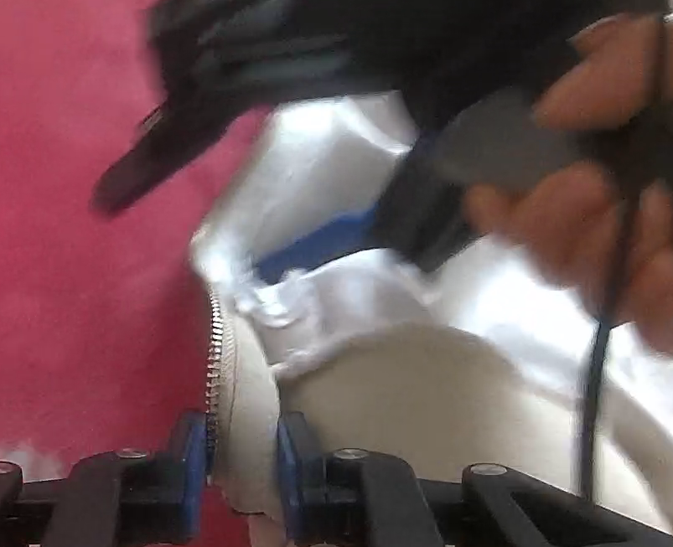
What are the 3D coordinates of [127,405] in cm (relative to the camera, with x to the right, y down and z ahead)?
(-6.5, 4.2, 18.9)

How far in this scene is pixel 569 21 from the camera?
0.474 ft

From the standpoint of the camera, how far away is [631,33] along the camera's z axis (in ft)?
0.445

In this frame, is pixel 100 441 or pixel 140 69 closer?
pixel 100 441

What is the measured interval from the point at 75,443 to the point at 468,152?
0.142 metres

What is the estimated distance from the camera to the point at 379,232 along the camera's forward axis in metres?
0.217

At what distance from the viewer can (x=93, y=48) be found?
0.248m

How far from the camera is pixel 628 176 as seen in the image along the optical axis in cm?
14.1

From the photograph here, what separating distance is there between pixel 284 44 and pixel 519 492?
0.389 feet

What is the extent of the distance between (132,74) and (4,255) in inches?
4.22

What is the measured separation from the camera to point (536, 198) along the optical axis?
0.513 feet

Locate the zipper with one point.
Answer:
[213, 348]

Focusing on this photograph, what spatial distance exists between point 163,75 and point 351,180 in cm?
12.3

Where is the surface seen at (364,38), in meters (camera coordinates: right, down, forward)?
(0.008, -0.059, 0.152)

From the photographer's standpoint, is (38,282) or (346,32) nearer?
(346,32)

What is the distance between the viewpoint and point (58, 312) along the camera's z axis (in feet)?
0.618

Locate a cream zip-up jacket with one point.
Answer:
(408, 389)

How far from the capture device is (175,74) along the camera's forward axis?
157mm

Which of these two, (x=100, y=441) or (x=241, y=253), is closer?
(x=100, y=441)
